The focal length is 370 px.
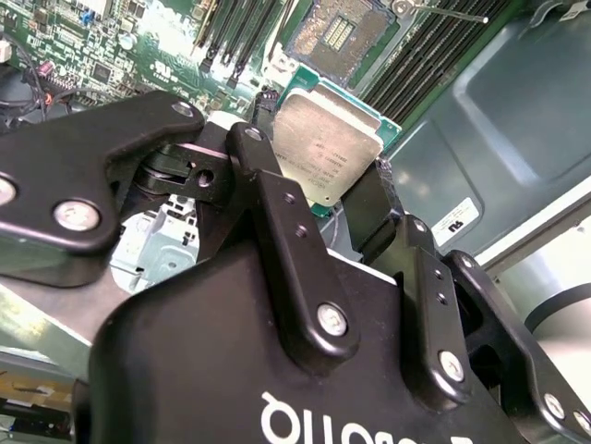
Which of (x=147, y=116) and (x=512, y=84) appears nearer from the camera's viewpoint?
(x=147, y=116)

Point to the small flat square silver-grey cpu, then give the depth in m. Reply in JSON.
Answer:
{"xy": [328, 152], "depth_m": 0.147}

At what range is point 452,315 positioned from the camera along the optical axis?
0.293 feet

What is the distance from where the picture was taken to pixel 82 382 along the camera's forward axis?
62 mm

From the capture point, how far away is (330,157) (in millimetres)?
148

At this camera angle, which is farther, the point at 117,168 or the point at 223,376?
the point at 117,168

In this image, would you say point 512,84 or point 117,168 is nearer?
point 117,168

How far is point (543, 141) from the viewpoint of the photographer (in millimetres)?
185

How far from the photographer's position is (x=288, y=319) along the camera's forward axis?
0.219 feet

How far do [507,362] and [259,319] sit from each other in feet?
0.248

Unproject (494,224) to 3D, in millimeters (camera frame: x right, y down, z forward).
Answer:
(103, 2, 186)

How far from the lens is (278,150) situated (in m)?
0.146

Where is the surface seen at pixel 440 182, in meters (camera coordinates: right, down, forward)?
(0.096, -0.025, 0.239)

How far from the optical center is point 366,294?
0.090 metres

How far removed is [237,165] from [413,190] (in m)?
0.187

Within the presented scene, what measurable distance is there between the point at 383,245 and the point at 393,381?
6.2 centimetres

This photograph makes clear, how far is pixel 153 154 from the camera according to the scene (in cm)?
10.0

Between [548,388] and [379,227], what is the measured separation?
0.223 feet
